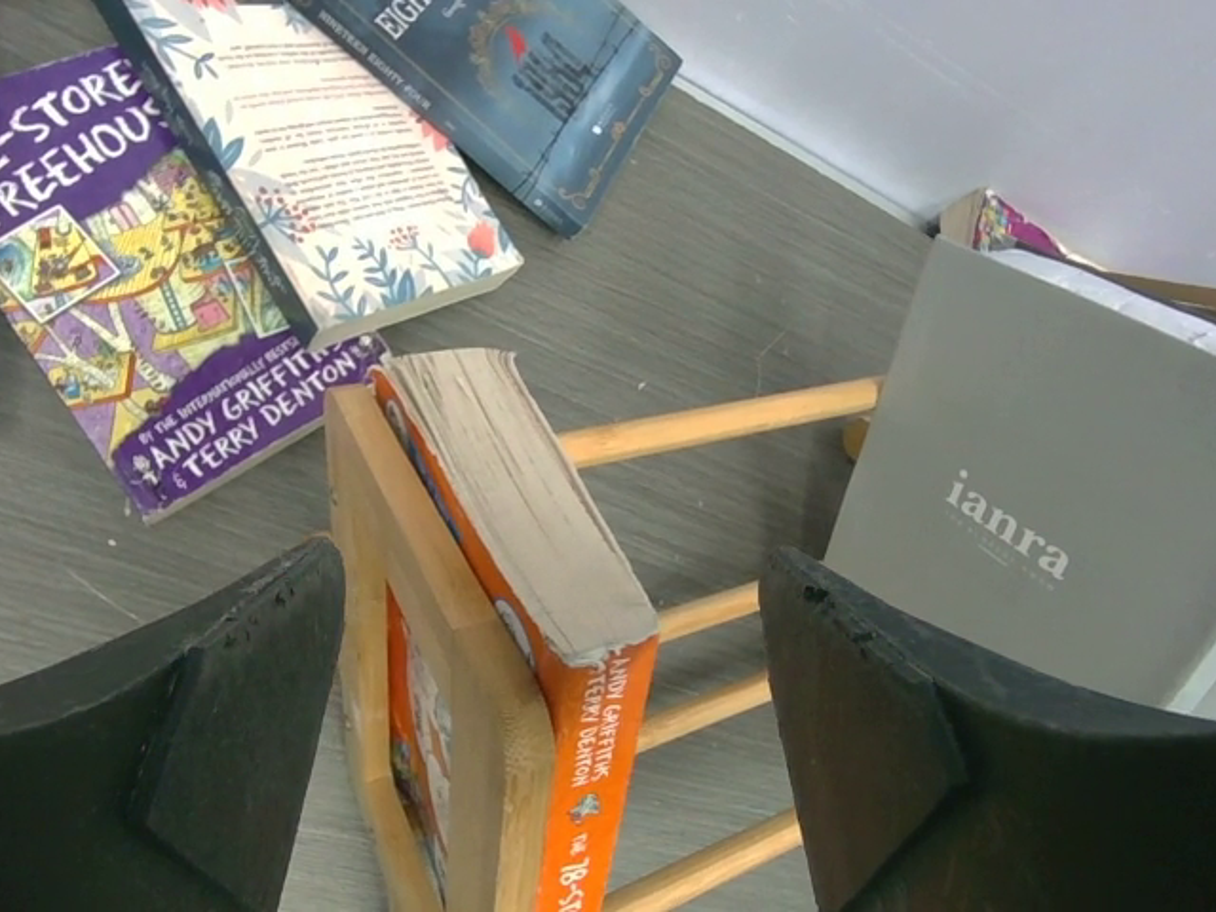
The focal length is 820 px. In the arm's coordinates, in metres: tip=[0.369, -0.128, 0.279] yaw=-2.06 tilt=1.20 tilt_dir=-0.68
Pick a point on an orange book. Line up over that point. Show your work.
Orange book: at (548, 561)
Spot straight below the gripper: (494, 578)
Gap right in the picture ≈ 0.011 m
Gap up in the picture ≈ 0.005 m
Picture right, in the arm's axes = (cos(yaw), sin(yaw)) = (cos(-2.06), sin(-2.06)) = (-0.470, -0.883)
Picture up, in the arm's axes = (-sin(yaw), cos(yaw)) = (0.883, -0.470)
Move = gap right · picture right + gap up · picture up = 0.011 · (-0.470, -0.883) + 0.005 · (0.883, -0.470) = (-0.001, -0.012) m
Goal = tip + move = (0.369, -0.128) + (-0.001, -0.012) = (0.368, -0.140) m
Length of the move = √((-0.001)² + (-0.012)²) = 0.012 m
Already lined up (within 0.02 m)? 0.012 < 0.02, so yes
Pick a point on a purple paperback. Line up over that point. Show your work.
Purple paperback: at (190, 380)
Spot straight below the gripper: (494, 578)
Gap right in the picture ≈ -0.065 m
Gap up in the picture ≈ 0.109 m
Picture right, in the arm's axes = (cos(yaw), sin(yaw)) = (cos(-2.06), sin(-2.06)) = (-0.470, -0.883)
Picture up, in the arm's axes = (-sin(yaw), cos(yaw)) = (0.883, -0.470)
Move = gap right · picture right + gap up · picture up = -0.065 · (-0.470, -0.883) + 0.109 · (0.883, -0.470) = (0.127, 0.006) m
Goal = tip + move = (0.369, -0.128) + (0.127, 0.006) = (0.496, -0.122) m
Length of the move = √(0.127² + 0.006²) = 0.127 m
Already lined up (within 0.02 m)? 0.127 ≥ 0.02, so no
